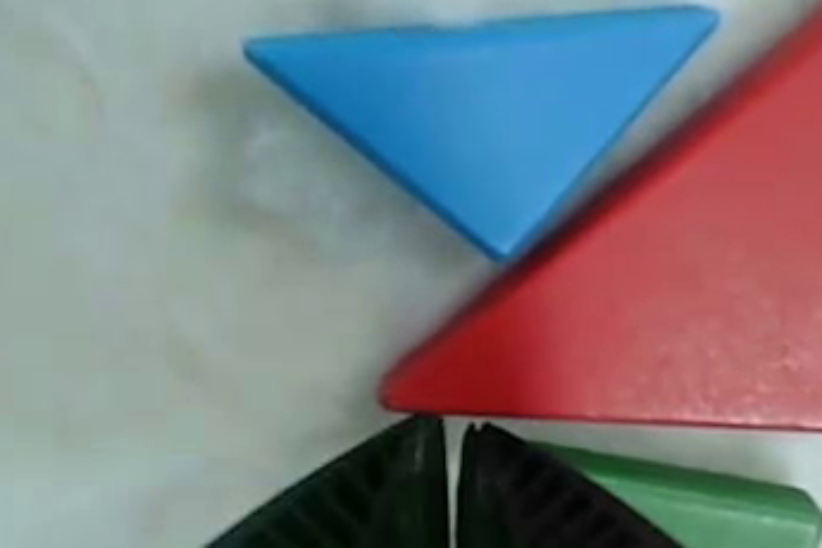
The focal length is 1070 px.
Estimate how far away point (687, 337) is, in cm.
12.0
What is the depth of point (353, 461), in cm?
11.5
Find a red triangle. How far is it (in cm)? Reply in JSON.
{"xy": [801, 265], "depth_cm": 11.9}
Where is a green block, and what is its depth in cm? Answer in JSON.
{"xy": [754, 532], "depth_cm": 12.7}
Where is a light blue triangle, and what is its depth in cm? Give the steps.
Pixel: (484, 117)
Opposite edges: (480, 26), (498, 258)
Size in pixels = √((498 − 480)² + (258 − 26)²) = 233 px
Real size ≈ 2.4 cm
Depth = focal length × real size / size in pixels = 1070 × 2.4 / 233 = 11.0 cm
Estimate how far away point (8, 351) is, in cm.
12.1
